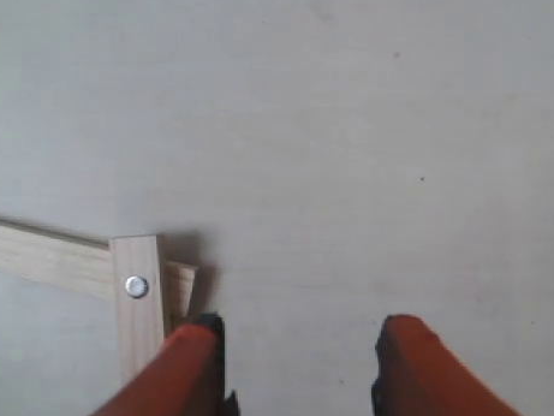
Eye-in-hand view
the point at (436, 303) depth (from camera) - 0.206 m
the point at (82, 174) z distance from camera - 0.231 m
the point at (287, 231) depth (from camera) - 0.216 m
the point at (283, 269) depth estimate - 0.217 m
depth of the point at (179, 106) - 0.225 m
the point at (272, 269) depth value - 0.217 m
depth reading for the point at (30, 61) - 0.236 m
